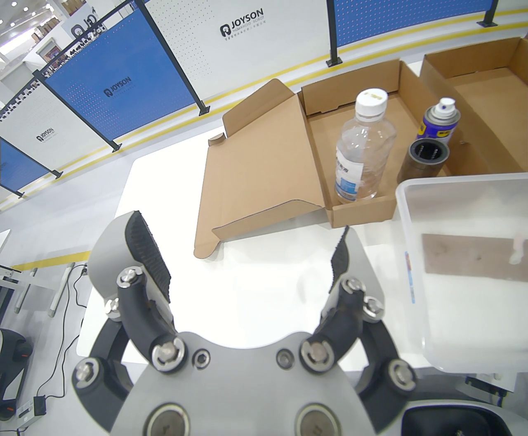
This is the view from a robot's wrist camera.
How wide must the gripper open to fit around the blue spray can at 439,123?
45 mm
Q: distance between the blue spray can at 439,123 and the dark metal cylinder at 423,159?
53 mm
